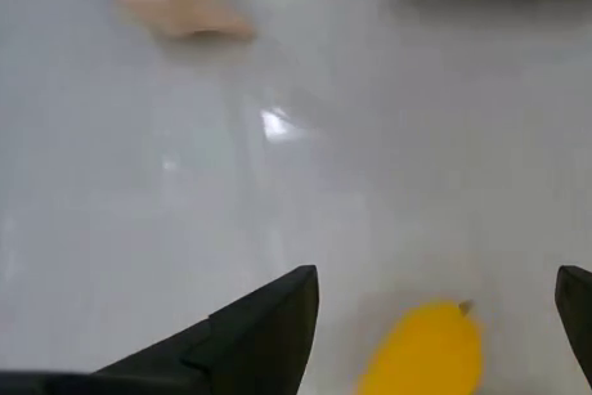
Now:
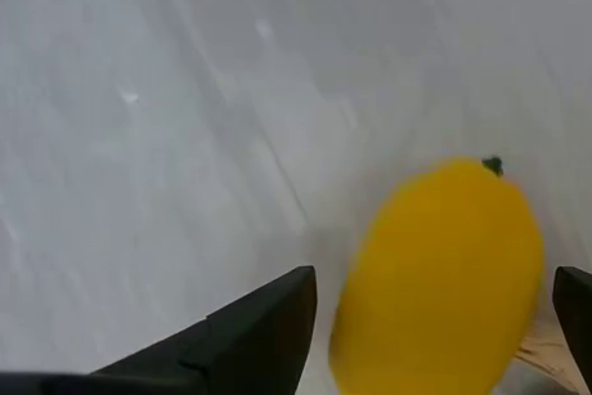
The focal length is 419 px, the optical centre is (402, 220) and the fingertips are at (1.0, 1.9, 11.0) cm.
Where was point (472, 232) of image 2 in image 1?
[447, 350]
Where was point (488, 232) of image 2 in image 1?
[456, 352]
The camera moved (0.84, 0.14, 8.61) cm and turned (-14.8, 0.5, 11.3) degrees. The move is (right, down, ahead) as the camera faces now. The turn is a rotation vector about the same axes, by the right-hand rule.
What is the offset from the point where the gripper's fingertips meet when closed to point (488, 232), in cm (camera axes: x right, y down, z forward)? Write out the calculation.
Match in image 1: (456, 352)
Lens distortion: small, but the point shifts too little to triangulate reliably
Depth ≈ 9.2 cm
Right of the camera = (x - centre x) × depth / focal length = (488 - 402) × 9.2 / 419 = 1.9 cm
Down from the camera = (y - centre y) × depth / focal length = (232 - 220) × 9.2 / 419 = 0.3 cm
From the fingertips = (right, down, depth) - fingertips = (1.9, 0.3, 9.2) - (1.0, 1.9, 11.0) = (0.9, -1.6, -1.8) cm
Between the fingers? no
